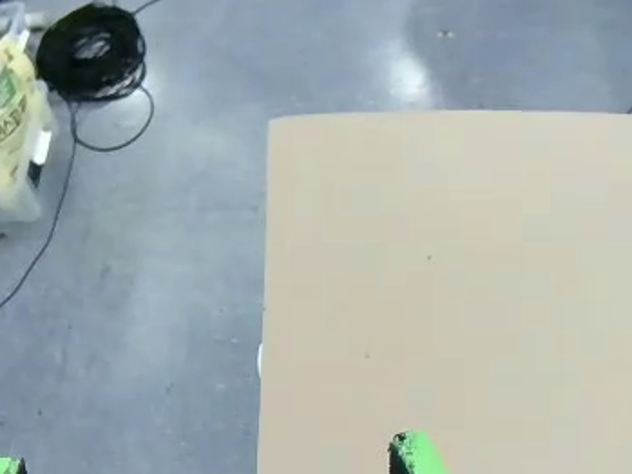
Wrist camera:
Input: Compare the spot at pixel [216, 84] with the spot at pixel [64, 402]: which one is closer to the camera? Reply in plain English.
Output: For the spot at pixel [216, 84] versus the spot at pixel [64, 402], closer to the camera is the spot at pixel [64, 402].
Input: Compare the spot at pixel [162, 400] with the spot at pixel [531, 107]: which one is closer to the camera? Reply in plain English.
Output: For the spot at pixel [162, 400] versus the spot at pixel [531, 107], closer to the camera is the spot at pixel [162, 400].
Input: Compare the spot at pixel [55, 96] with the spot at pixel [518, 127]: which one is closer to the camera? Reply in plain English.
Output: For the spot at pixel [55, 96] versus the spot at pixel [518, 127], closer to the camera is the spot at pixel [518, 127].
